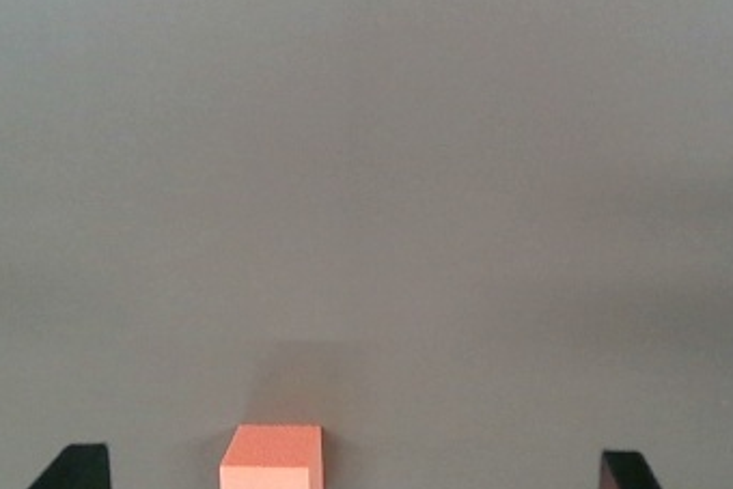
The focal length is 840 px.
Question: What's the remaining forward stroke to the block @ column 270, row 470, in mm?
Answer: 371 millimetres.

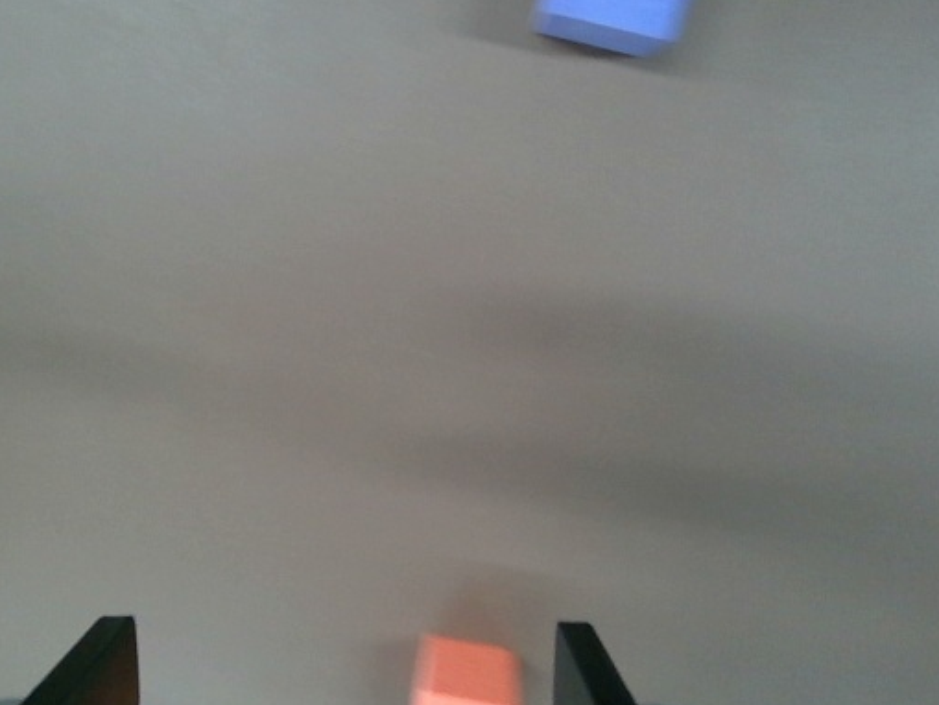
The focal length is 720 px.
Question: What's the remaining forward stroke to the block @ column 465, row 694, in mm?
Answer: 275 millimetres.

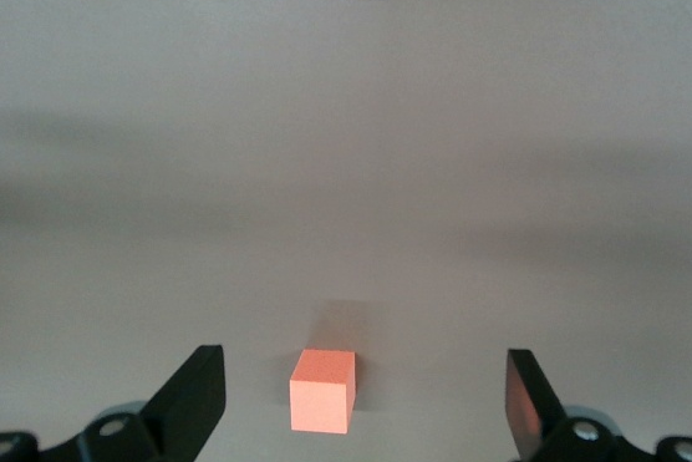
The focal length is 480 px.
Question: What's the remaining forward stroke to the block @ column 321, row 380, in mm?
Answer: 324 millimetres.

